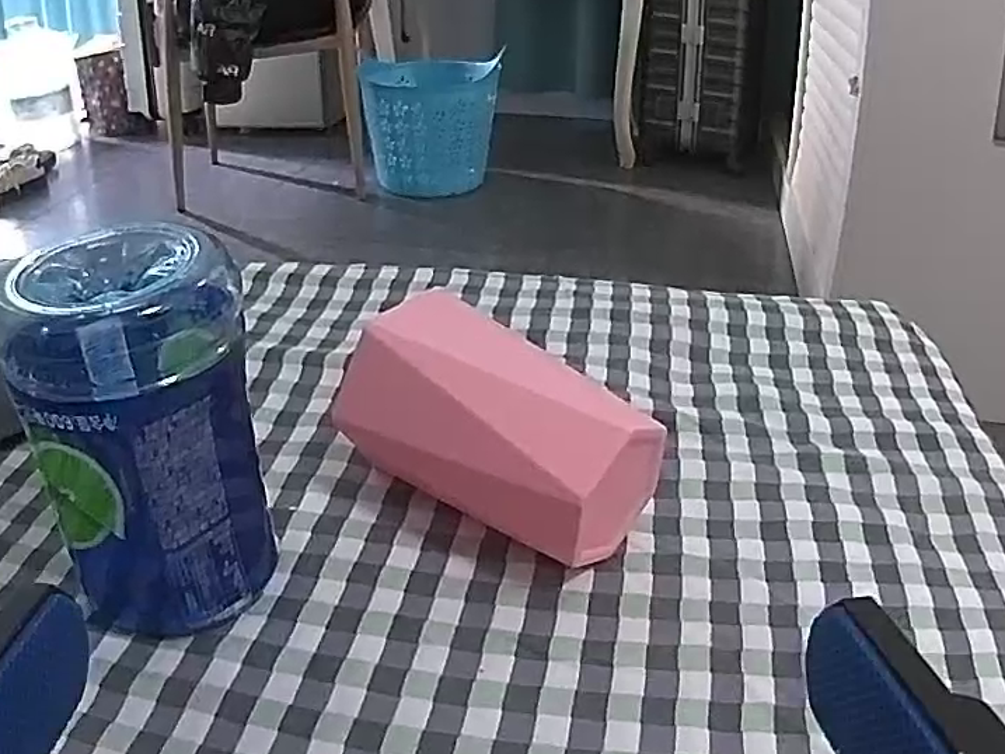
Tip to tip, the pink faceted cup measures about 10.8 cm.
Width-wise, the pink faceted cup comes in at 5.8 cm.
In this image, the depth of the blue cut-off drink bottle is roughly 20.8 cm.
As the crow flies, the pink faceted cup located at (502, 429) to the blue cut-off drink bottle located at (145, 429) is 10.5 cm.
